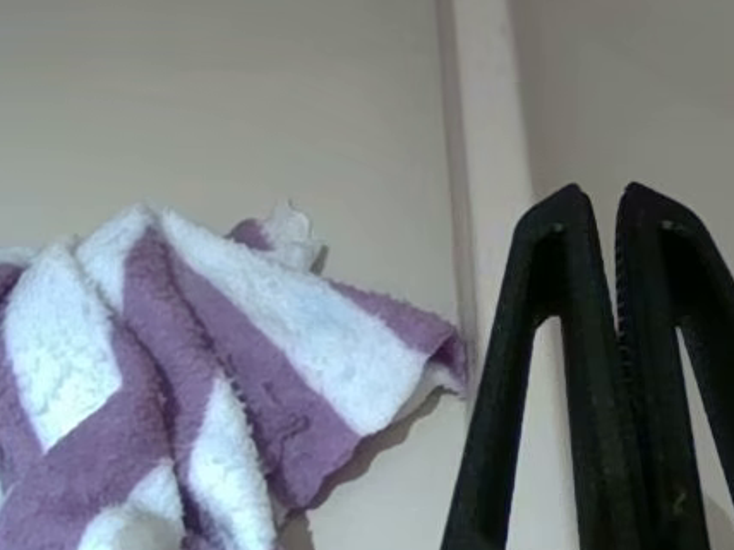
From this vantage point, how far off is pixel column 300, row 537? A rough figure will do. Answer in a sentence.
Pixel column 300, row 537 has a depth from the camera of 268 mm.
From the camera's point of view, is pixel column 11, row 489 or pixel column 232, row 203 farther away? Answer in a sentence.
Of pixel column 232, row 203 and pixel column 11, row 489, the one sitting further away is pixel column 232, row 203.
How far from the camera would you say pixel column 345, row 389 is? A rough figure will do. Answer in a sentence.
From the lens, pixel column 345, row 389 is about 271 mm away.
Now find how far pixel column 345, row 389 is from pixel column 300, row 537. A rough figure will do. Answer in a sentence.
Pixel column 300, row 537 and pixel column 345, row 389 are 36 mm apart.
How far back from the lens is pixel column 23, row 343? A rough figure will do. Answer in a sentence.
The distance from the camera to pixel column 23, row 343 is 267 mm.
